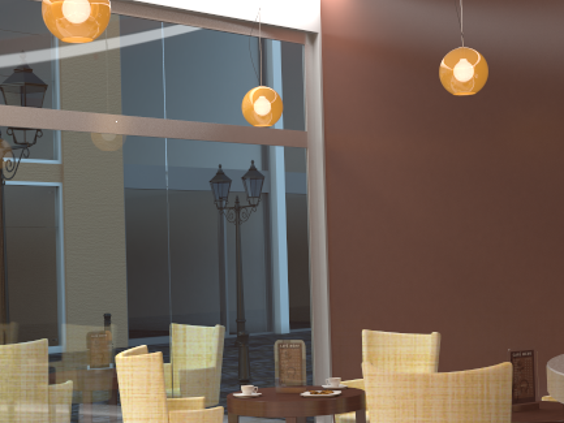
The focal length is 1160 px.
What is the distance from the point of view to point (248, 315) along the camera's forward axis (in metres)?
9.40

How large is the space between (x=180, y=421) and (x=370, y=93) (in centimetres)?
398

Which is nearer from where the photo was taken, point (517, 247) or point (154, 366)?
point (154, 366)

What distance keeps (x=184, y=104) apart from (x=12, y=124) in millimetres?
1552

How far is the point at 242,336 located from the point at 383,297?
3.95 feet

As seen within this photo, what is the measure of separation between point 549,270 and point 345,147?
89.9 inches

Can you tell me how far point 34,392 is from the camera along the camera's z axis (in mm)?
7975

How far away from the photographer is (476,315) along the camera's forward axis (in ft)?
28.9

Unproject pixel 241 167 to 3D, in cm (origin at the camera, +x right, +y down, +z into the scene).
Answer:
(-33, -36, 944)

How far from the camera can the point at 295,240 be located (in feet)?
32.2

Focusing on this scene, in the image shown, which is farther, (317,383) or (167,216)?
(317,383)

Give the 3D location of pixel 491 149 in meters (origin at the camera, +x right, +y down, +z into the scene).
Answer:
(1.59, -0.47, 8.71)

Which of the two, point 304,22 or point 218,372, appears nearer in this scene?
point 218,372

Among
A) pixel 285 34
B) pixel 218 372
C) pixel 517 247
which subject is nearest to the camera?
pixel 517 247

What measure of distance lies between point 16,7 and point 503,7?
3.54 meters

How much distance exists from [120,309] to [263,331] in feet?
4.79

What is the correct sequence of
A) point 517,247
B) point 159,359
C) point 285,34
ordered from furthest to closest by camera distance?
point 285,34, point 517,247, point 159,359

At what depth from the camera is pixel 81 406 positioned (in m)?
8.24

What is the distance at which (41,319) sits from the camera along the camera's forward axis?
8052 millimetres

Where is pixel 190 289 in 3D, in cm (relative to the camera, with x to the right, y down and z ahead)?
(-71, 61, 900)

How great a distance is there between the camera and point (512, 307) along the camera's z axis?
855 centimetres

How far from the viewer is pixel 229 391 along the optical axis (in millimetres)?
9215

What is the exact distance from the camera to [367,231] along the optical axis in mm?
9636
